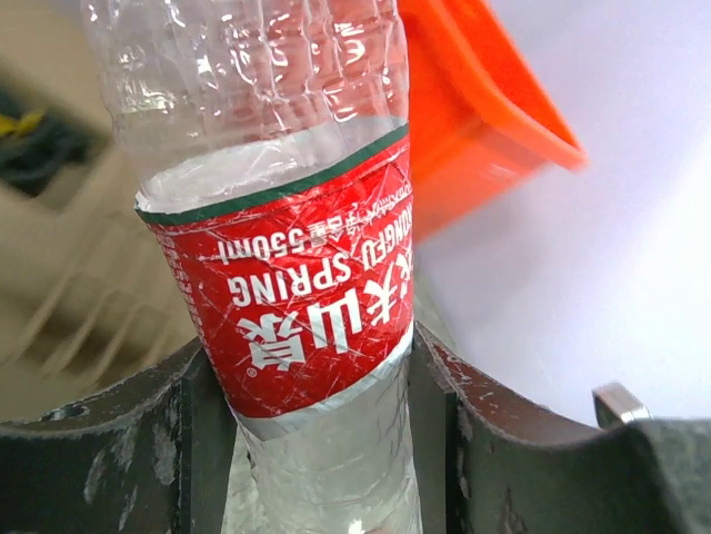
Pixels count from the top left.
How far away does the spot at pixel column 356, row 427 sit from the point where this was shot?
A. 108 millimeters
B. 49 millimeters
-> A.
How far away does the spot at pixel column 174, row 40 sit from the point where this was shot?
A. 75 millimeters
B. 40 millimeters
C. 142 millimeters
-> A.
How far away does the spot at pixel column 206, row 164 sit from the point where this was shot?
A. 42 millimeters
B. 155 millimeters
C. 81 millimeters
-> C.
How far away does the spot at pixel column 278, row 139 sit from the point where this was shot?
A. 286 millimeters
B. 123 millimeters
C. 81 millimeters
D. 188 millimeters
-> C.
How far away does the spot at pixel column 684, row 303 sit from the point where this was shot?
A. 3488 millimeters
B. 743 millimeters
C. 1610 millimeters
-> B.
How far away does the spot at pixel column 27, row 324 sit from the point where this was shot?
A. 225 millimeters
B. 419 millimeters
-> A.
